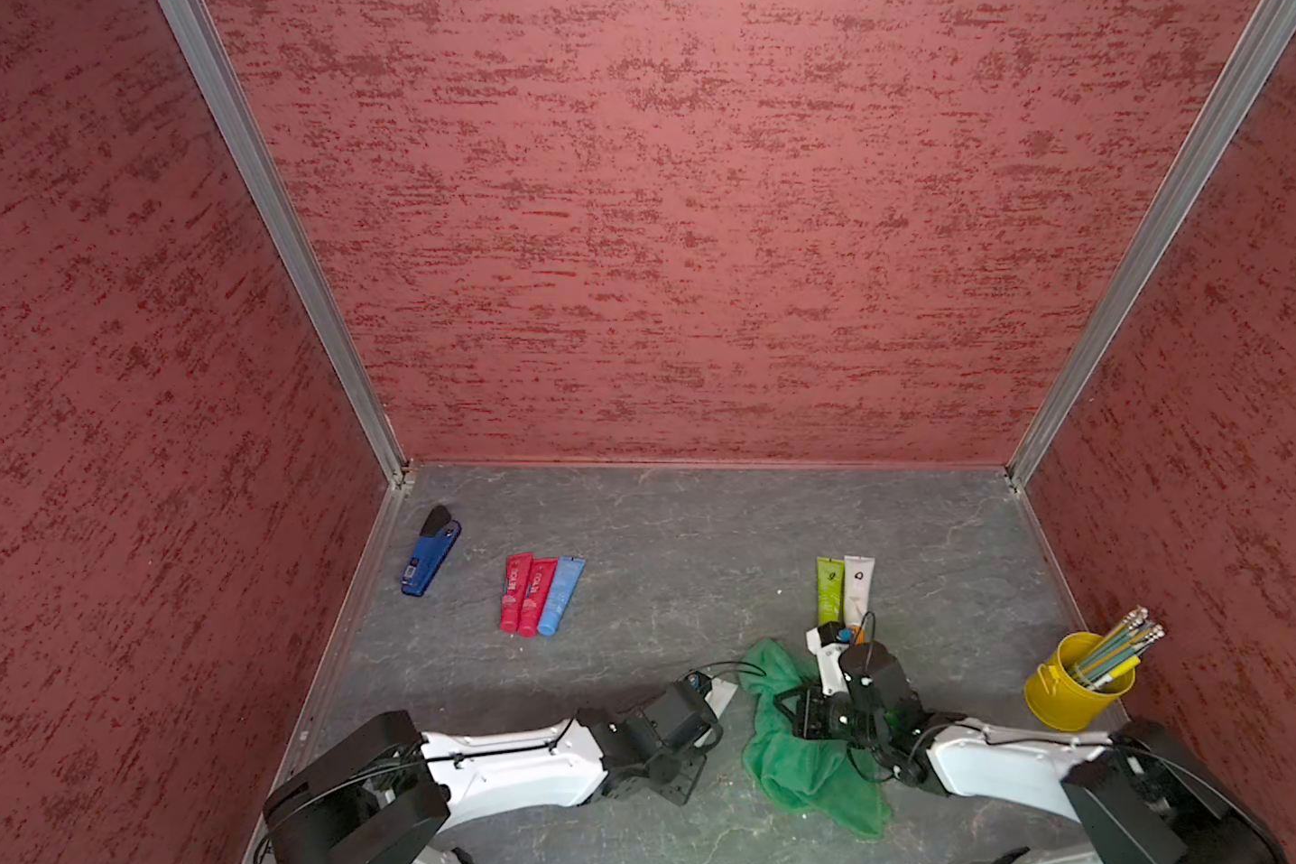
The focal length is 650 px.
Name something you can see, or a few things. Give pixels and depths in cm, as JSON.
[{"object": "blue toothpaste tube", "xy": [567, 577], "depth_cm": 105.9}, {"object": "pencils in cup", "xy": [1117, 653], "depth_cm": 84.0}, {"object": "blue stapler", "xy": [440, 532], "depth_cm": 112.1}]
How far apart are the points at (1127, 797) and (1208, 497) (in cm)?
56.6
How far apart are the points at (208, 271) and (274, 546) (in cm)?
35.4
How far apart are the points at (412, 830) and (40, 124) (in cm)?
68.7
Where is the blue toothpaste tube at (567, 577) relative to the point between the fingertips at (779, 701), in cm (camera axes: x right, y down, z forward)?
-32.1, -16.3, 14.6
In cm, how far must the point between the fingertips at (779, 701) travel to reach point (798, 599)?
19.8
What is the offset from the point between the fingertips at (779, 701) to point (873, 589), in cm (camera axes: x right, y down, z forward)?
17.4, -14.4, 14.4
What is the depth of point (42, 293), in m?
0.575
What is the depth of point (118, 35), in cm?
65.3
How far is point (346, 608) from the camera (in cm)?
109.6
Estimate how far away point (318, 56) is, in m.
0.759
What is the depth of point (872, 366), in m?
1.090
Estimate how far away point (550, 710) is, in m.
0.928
